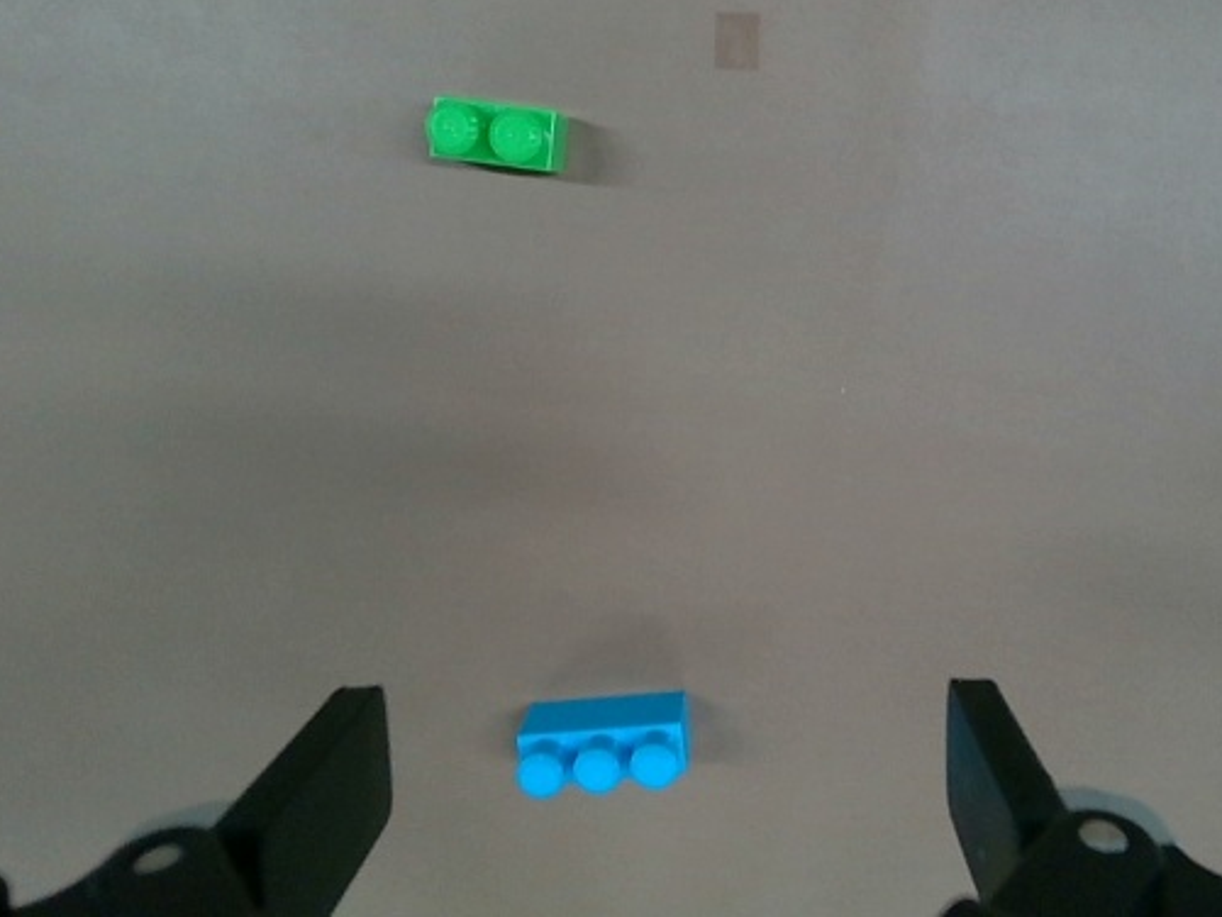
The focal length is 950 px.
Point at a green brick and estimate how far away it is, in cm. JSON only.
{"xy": [498, 135], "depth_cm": 47.4}
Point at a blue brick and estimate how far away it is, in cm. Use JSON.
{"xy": [596, 745], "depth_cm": 53.3}
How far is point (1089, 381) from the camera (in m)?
0.536
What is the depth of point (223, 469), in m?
0.550
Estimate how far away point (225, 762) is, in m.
0.578
